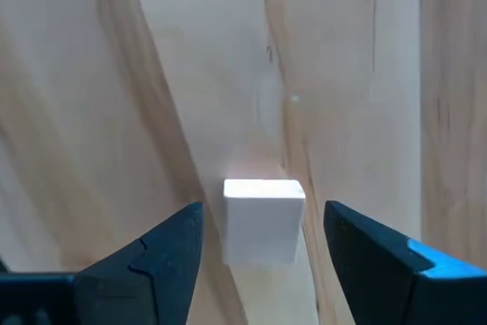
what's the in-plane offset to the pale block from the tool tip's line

left by 0.3 centimeters; down by 0.3 centimeters

